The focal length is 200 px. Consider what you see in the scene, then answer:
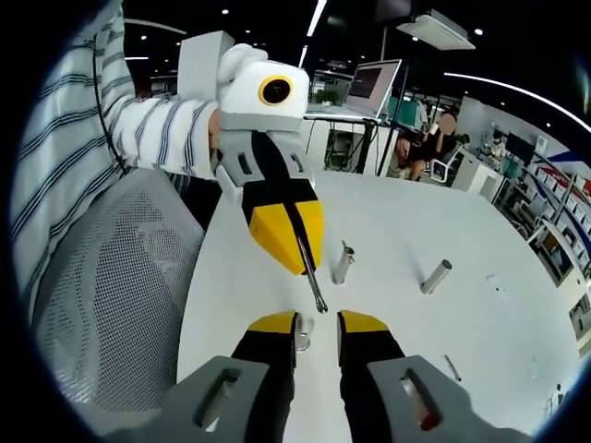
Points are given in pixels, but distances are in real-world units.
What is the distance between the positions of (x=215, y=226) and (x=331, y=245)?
21.1 centimetres

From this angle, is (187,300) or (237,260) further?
(237,260)

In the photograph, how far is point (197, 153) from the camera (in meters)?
0.20

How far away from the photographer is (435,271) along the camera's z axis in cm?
24.5

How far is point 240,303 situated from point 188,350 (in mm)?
94

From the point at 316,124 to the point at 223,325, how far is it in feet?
6.27

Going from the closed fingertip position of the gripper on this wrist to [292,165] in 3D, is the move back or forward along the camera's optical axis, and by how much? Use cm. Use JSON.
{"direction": "forward", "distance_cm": 2.6}

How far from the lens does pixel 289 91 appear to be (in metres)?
0.13

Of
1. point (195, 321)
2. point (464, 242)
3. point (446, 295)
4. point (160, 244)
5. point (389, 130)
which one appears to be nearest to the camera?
point (195, 321)

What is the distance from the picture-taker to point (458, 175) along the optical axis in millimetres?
2536

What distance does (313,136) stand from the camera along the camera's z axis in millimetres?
1817

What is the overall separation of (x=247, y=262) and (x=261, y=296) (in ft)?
0.21

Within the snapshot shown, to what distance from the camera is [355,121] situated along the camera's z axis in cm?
54.5

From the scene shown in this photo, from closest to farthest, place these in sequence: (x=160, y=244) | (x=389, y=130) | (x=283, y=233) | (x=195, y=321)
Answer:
(x=283, y=233), (x=195, y=321), (x=160, y=244), (x=389, y=130)

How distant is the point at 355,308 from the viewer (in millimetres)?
239

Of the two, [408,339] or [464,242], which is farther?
[464,242]

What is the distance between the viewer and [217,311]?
0.21 m

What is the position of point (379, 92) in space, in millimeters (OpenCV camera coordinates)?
(238, -450, 518)

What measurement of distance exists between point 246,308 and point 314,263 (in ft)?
0.50

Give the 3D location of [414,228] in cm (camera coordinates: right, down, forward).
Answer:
(23.8, 0.4, 39.8)

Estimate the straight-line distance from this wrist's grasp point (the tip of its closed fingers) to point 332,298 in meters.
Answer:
0.13

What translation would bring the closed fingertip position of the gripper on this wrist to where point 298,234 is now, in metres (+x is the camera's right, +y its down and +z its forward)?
(-0.010, -0.057, 0.002)

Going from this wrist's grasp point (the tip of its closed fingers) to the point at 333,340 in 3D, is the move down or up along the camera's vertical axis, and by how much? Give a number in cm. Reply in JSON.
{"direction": "down", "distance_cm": 7.1}

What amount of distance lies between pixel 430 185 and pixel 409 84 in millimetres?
1478

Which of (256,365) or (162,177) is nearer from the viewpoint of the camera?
(256,365)

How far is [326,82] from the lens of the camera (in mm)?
4033

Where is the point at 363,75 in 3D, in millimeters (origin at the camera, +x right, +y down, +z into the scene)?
(231, -632, 618)
